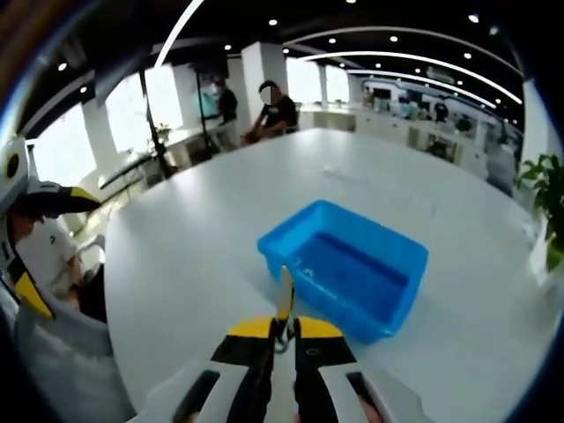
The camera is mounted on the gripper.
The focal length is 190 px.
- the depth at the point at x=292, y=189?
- Around 41.4 cm
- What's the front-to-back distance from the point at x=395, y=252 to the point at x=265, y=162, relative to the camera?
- Around 37.3 cm
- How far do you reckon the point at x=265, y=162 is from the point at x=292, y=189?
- Around 21.4 cm
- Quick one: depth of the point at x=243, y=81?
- Around 274.2 cm
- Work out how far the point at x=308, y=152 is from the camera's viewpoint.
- Around 62.6 cm
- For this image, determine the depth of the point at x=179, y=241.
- Around 30.5 cm
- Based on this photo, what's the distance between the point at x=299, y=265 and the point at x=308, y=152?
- Around 50.0 cm
